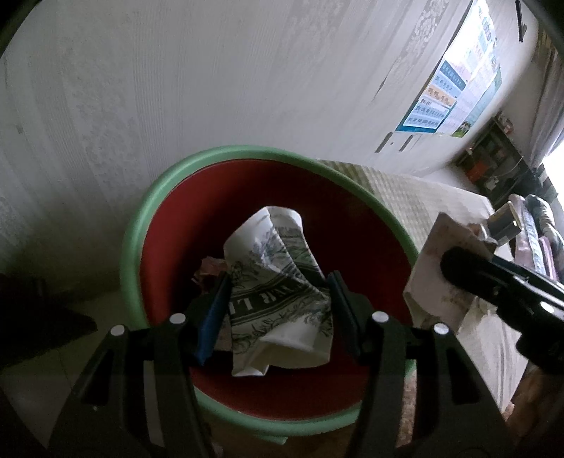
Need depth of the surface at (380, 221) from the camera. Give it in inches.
8.3 inches.

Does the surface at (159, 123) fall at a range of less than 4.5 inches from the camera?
No.

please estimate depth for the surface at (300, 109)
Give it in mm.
327 millimeters.

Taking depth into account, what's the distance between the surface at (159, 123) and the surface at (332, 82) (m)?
0.274 meters.

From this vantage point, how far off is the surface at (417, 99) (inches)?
17.3 inches.

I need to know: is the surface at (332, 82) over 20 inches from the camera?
No.

